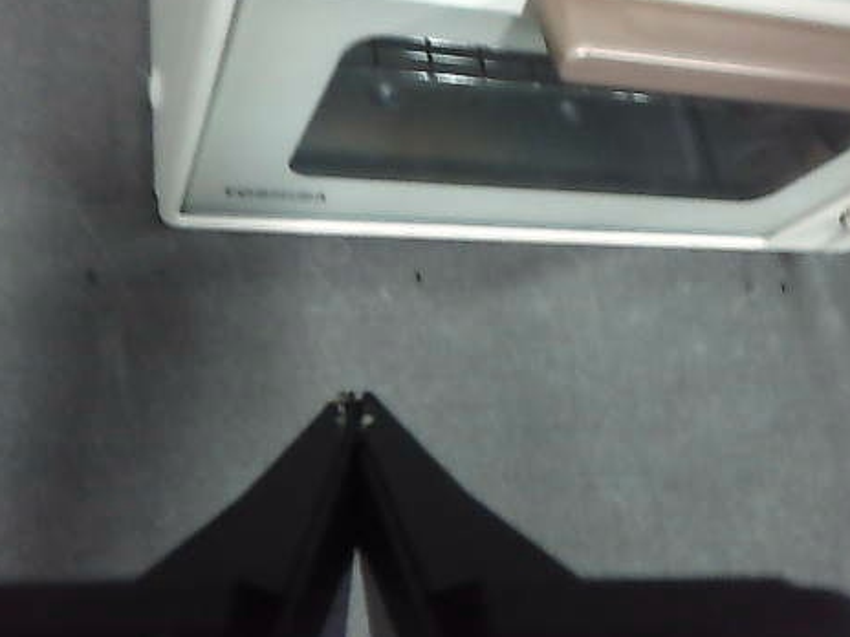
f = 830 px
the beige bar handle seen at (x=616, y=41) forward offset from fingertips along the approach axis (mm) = 112
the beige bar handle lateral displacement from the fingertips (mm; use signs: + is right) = 65
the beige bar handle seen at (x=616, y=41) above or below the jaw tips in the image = above
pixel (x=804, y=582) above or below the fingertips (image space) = below
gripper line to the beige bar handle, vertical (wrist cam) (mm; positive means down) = -47
